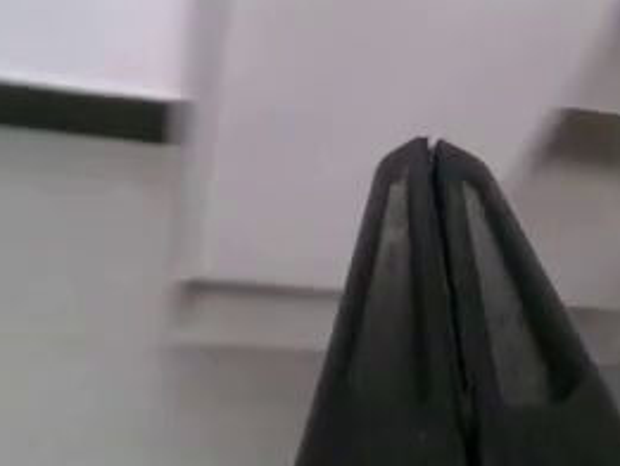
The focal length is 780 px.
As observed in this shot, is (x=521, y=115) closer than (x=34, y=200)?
Yes

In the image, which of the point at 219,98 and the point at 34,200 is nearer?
the point at 219,98

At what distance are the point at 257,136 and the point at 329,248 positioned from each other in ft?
0.476

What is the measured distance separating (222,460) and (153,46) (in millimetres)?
443

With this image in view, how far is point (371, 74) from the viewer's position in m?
0.516

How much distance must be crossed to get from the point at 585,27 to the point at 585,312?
390mm

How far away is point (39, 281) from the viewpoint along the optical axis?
3.019ft

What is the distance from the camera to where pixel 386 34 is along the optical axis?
1.613 ft

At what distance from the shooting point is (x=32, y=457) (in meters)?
0.811

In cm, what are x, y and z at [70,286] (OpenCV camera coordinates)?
(-27.7, 6.1, 92.5)

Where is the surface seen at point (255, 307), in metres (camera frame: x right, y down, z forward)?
(-0.049, 0.068, 0.721)

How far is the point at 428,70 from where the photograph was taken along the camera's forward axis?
0.519 meters

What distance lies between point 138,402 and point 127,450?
0.052 m

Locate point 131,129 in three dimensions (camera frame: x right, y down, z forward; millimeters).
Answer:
(-207, -122, 919)

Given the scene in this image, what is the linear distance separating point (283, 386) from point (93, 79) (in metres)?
0.397

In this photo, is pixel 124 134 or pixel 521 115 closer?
pixel 521 115

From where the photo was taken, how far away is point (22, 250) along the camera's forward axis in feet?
3.084

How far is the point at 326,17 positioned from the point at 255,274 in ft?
0.870

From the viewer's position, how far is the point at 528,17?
495 millimetres

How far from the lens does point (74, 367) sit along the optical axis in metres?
0.872

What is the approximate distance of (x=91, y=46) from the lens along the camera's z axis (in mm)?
813
